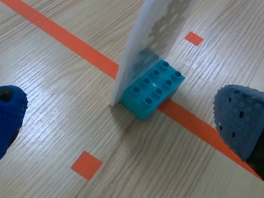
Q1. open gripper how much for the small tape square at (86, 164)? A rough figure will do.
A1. 2 cm

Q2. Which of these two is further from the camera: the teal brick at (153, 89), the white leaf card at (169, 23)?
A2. the teal brick

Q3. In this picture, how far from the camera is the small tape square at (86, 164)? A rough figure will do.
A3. 22 cm

